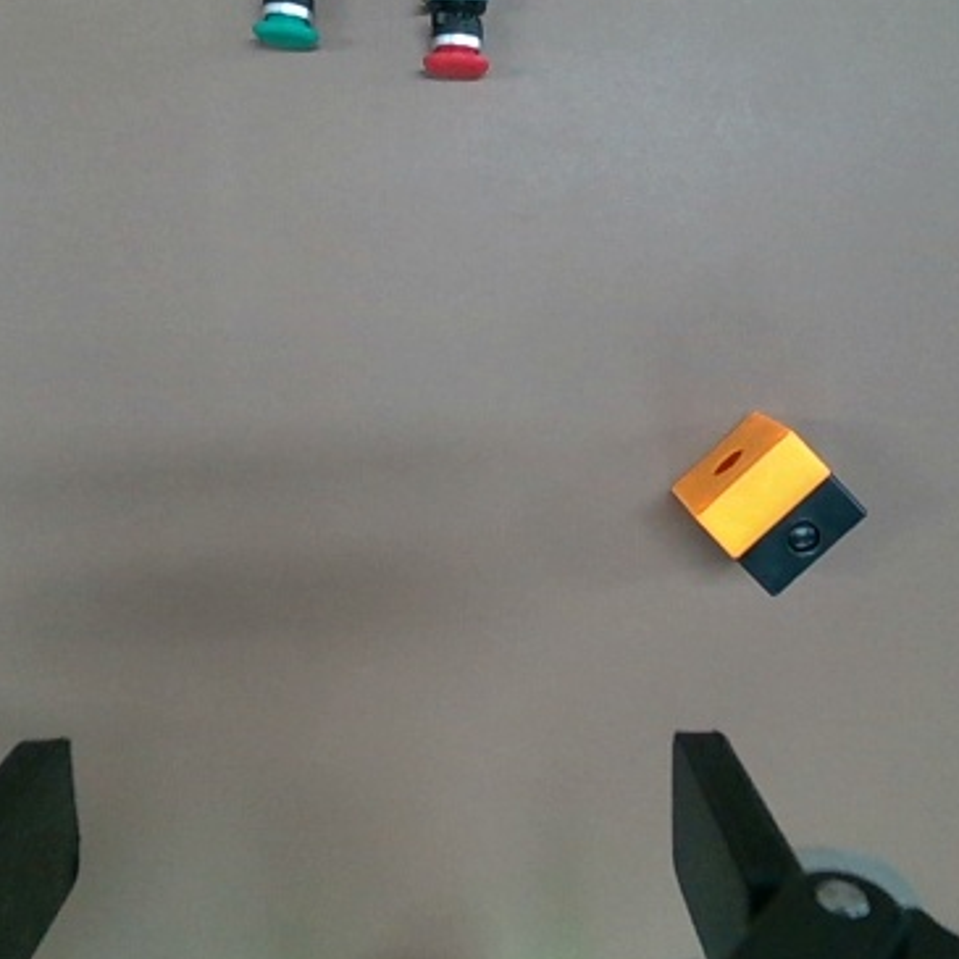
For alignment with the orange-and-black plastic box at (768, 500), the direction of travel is right.
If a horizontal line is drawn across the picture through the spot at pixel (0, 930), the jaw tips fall above it.
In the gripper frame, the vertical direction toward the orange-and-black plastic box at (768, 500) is down.
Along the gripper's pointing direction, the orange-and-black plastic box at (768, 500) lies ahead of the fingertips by 39.5 centimetres.
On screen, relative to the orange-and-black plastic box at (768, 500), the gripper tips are lower.
